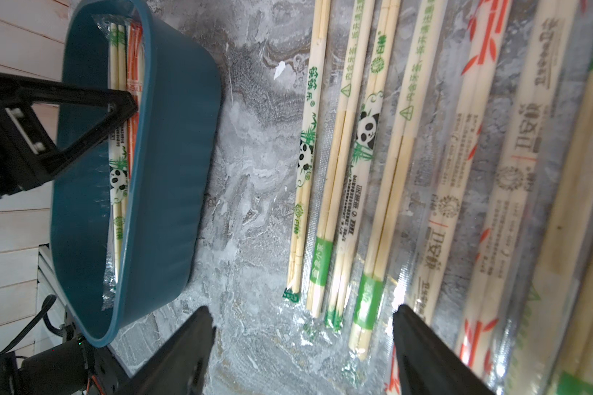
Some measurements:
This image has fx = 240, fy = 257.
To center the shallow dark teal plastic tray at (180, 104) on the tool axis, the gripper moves 87 millimeters to the left and 58 millimeters up.
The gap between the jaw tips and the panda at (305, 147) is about 94 millimeters.
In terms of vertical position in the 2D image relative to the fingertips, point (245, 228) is further up.
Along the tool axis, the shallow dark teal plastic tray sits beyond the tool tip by 106 millimeters.
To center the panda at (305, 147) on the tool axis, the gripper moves 1 millimeter to the left and 36 millimeters up.
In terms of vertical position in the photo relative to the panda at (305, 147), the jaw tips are further down.
